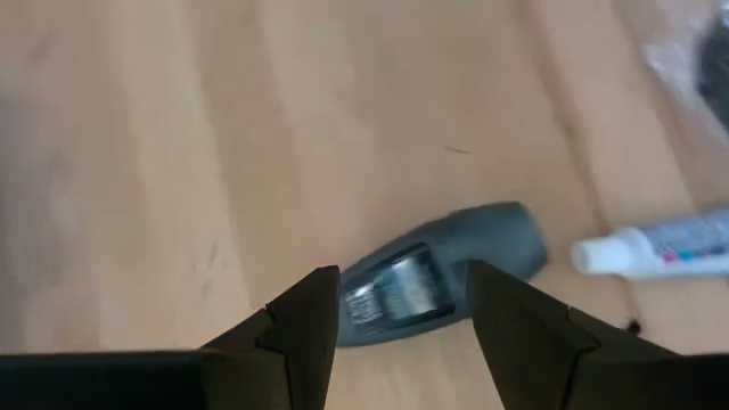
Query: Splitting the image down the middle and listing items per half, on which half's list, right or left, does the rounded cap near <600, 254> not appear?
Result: left
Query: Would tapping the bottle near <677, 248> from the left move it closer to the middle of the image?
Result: no
